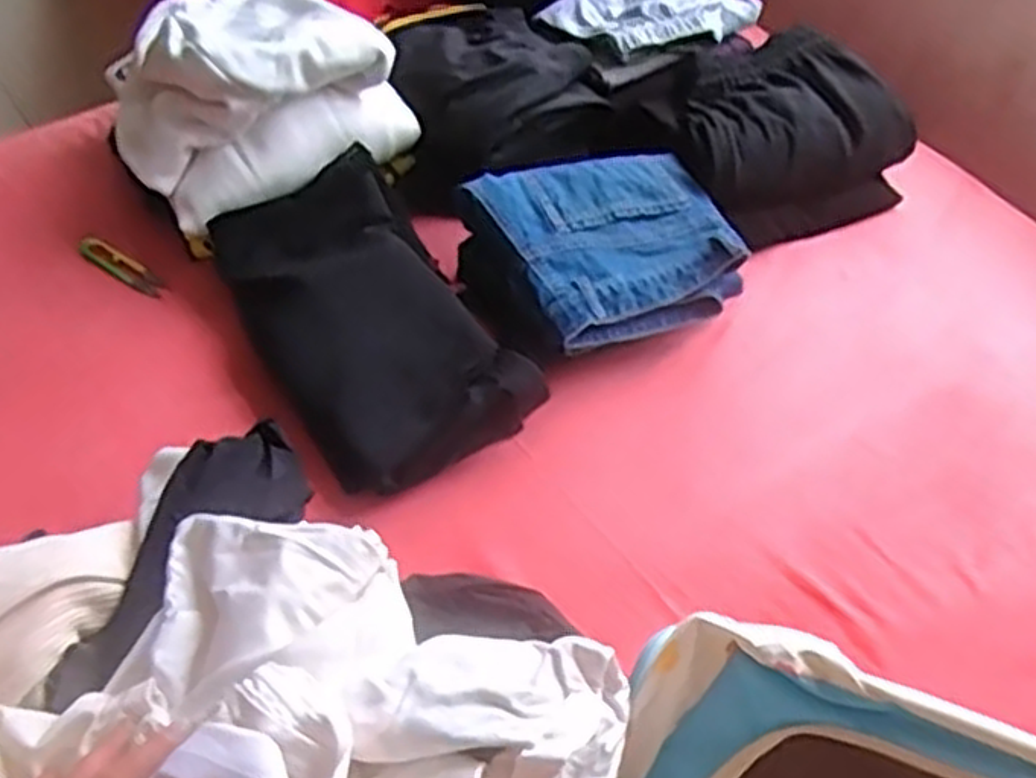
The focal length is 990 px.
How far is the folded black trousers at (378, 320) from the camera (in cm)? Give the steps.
Endpoints: (291, 194), (462, 460)
Real size ≈ 30.8 cm
Size in the image = √((462 − 291)² + (460 − 194)²) = 316 px
Distance = focal length × real size ÷ size in the image = 990 × 30.8 ÷ 316 = 96.5 cm
